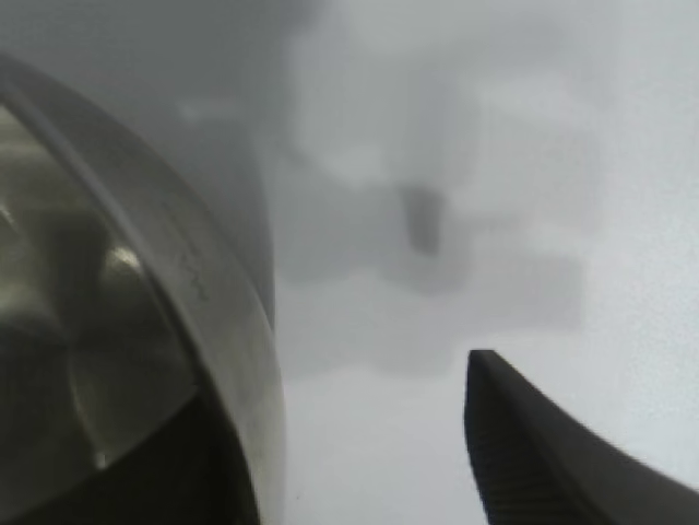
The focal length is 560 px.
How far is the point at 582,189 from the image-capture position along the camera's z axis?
0.15 meters

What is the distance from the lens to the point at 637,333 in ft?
0.50

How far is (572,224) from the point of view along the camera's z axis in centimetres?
15.2

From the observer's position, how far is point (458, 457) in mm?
166

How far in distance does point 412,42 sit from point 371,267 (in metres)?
0.06

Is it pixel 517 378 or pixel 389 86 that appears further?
pixel 389 86

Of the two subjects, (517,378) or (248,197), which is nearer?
(517,378)

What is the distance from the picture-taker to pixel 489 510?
0.346 feet

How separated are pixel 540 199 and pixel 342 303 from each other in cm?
6.3

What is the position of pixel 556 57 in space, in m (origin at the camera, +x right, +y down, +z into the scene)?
(0.053, -0.050, 0.147)

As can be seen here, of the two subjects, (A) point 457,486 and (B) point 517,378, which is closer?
(B) point 517,378

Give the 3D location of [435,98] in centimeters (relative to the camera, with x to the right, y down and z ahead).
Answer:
(2.2, -4.1, 15.3)

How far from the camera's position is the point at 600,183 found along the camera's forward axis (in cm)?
15.0

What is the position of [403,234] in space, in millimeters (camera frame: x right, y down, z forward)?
(14, -4, 159)

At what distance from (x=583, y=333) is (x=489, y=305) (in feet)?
0.09

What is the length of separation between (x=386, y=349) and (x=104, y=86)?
113 mm

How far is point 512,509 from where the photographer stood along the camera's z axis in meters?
0.09

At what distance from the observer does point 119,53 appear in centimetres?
16.4

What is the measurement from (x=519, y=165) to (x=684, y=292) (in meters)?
0.06

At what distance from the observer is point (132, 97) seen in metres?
0.17

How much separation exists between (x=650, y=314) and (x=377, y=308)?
0.242 feet
